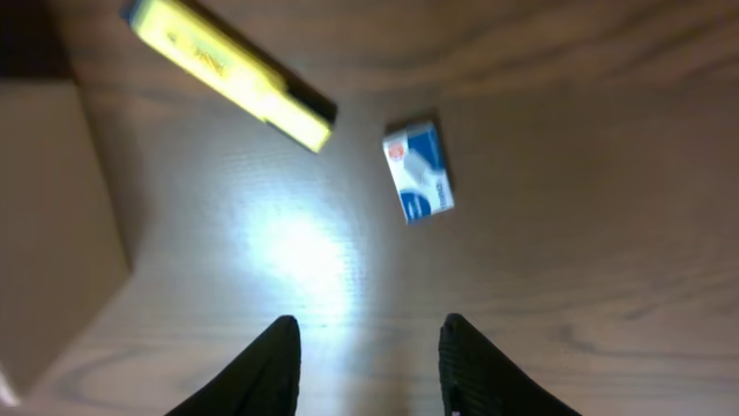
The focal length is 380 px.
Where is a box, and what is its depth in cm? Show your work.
Position in the image: (411, 146)
Endpoints: (406, 128), (434, 214)
Size in pixels = √((434 − 406)² + (214 − 128)²) = 90 px
Physical size ≈ 5.4 cm
Distance = focal length × physical size ÷ size in pixels = 380 × 5.4 ÷ 90 = 22.8 cm
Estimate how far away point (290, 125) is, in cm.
20.5
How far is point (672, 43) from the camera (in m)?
0.205
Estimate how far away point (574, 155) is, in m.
0.231
